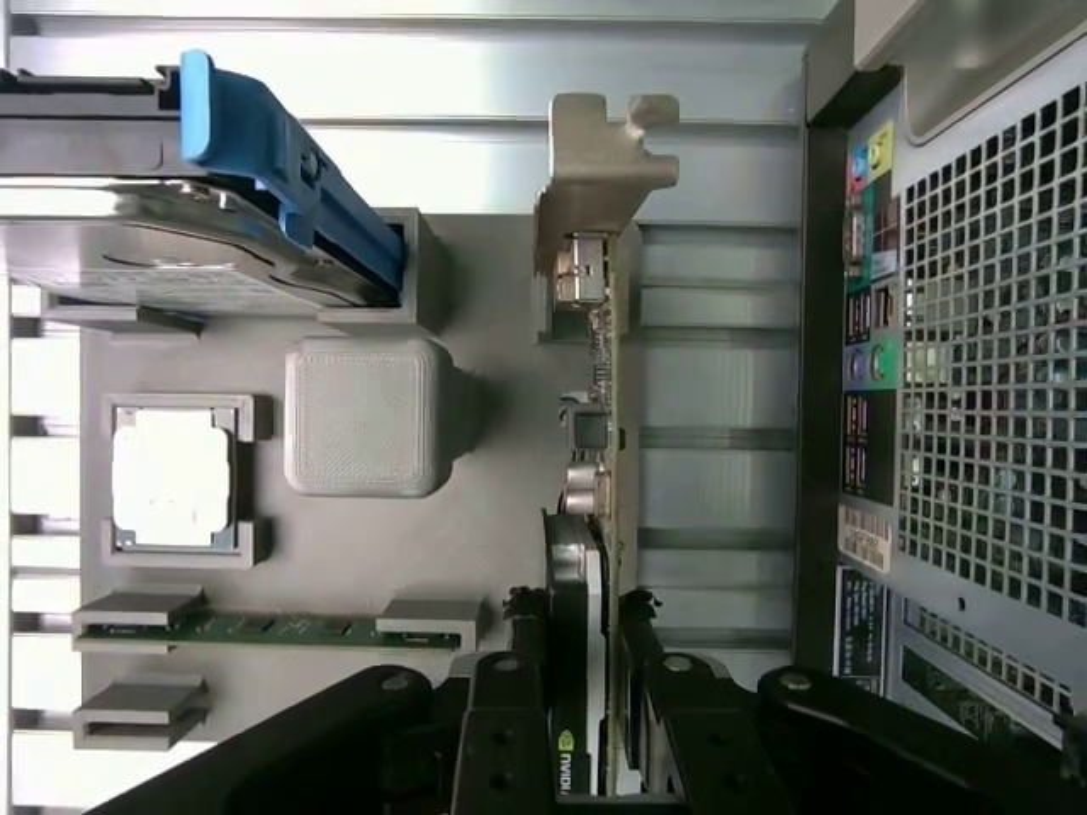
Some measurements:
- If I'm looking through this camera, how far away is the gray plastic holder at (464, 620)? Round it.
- 24 cm
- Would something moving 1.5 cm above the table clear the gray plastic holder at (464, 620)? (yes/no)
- no
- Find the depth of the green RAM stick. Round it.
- 24 cm
